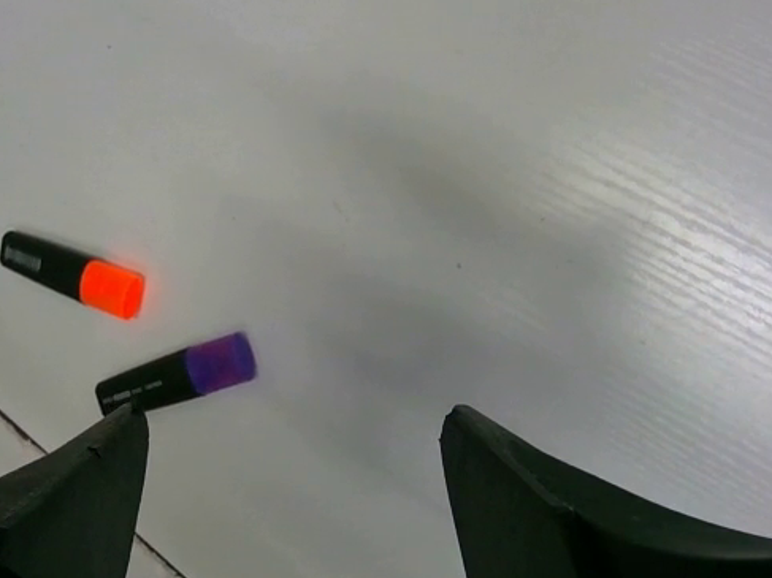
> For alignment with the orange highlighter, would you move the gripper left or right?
left
